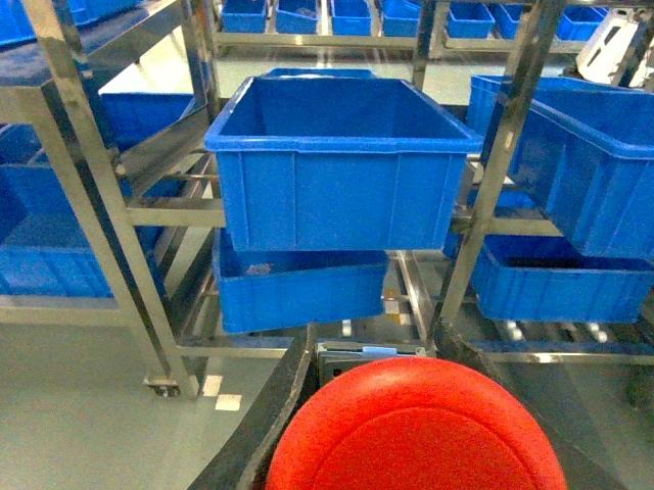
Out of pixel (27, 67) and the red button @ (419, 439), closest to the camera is the red button @ (419, 439).
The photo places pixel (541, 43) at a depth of 22.1 inches.
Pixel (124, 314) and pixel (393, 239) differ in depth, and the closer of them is pixel (393, 239).
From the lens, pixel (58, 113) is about 25.2 inches away.
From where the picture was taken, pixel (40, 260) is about 34.6 inches away.
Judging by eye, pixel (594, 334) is 43.5 inches from the camera.
